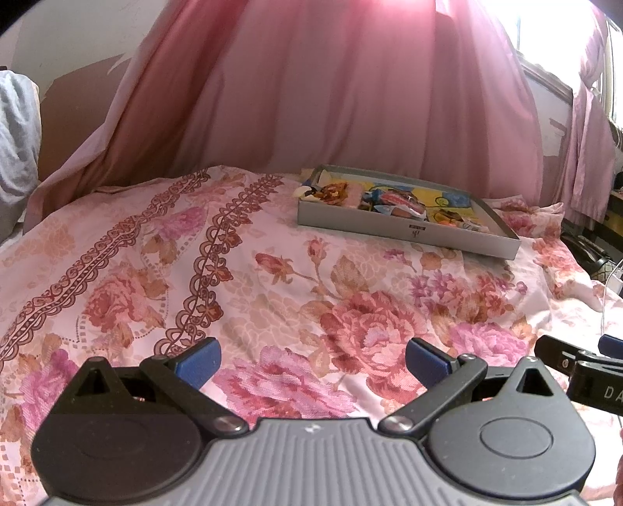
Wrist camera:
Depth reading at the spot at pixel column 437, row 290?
Somewhere near 345mm.

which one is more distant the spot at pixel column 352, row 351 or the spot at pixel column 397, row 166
The spot at pixel column 397, row 166, it's more distant.

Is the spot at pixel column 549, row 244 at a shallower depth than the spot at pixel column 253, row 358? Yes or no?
No

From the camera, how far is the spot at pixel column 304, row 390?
I'd say 226mm.

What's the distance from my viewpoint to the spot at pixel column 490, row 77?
Around 432mm.

